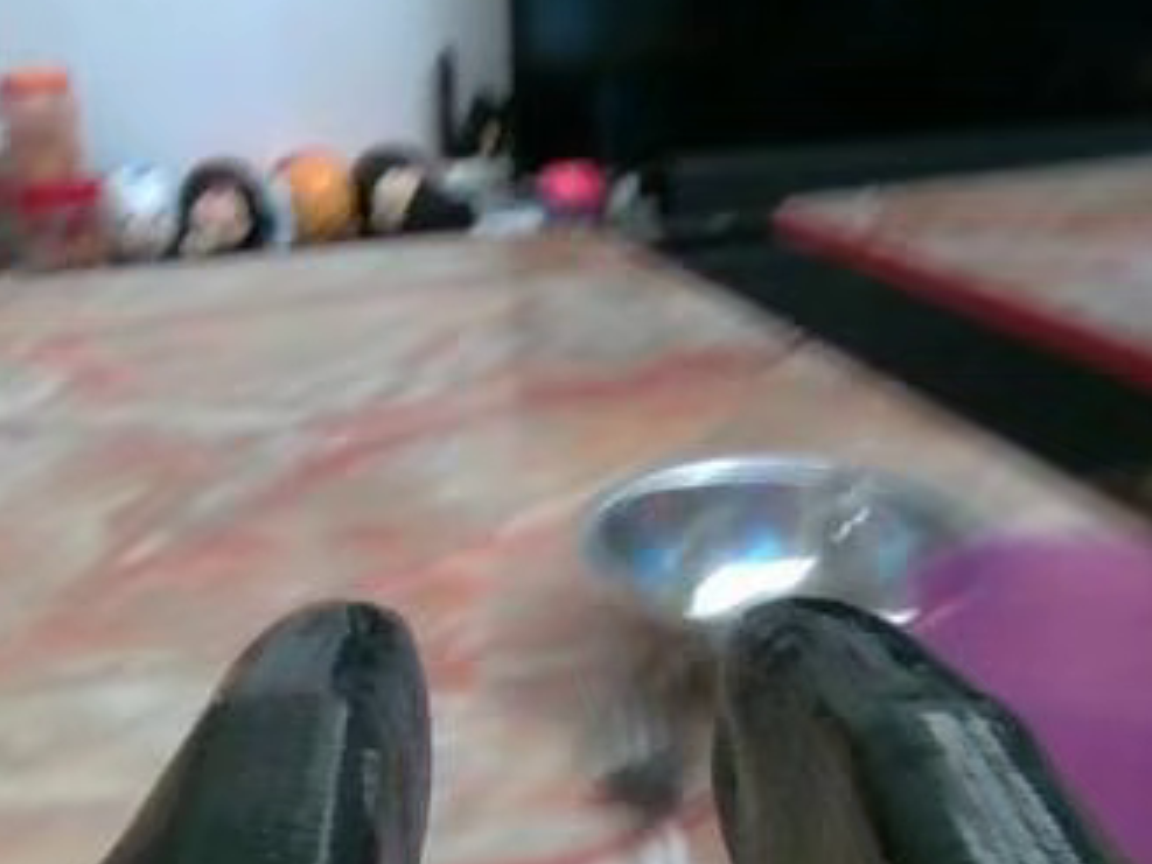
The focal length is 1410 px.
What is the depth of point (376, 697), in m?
0.081
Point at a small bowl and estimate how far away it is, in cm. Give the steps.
Location: (726, 533)
Opposite edges: (583, 551), (978, 530)
Apparent size = sqrt((978 - 583)^2 + (551 - 530)^2) = 396 px
True size: about 11.7 cm
Distance from the camera = focal length * true size / apparent size = 1410 * 11.7 / 396 = 41.7 cm
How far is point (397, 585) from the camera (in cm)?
48.6
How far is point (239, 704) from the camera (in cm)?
7.9
